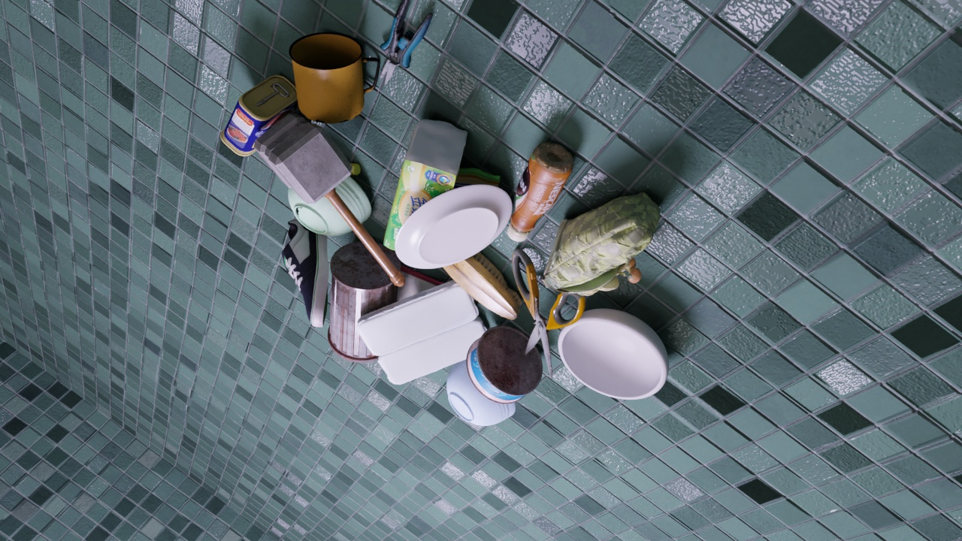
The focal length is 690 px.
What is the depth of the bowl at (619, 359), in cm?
109.4
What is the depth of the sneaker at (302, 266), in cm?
120.6
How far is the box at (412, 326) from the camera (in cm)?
123.3
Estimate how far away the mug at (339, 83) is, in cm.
99.7
